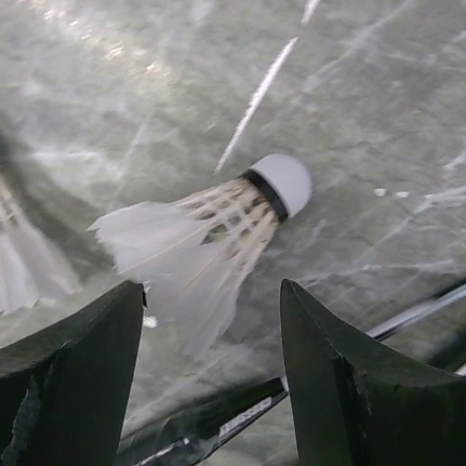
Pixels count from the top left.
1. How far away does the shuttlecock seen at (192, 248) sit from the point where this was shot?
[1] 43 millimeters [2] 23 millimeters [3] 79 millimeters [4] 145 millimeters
[4] 145 millimeters
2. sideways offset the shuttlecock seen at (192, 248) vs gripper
5 millimeters left
